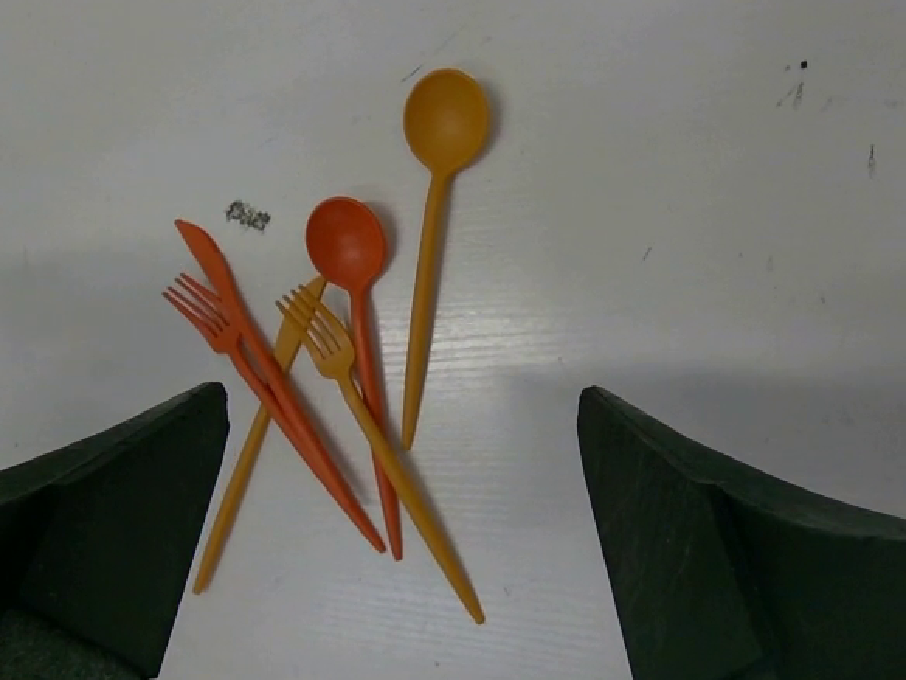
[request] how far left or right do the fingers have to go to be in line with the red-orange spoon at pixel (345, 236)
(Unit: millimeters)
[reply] Left 33 millimeters
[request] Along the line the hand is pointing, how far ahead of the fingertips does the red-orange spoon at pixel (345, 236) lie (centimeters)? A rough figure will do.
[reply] 14 centimeters
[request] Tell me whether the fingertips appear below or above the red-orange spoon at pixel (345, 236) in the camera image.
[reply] Below
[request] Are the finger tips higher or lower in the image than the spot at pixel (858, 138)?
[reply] Lower
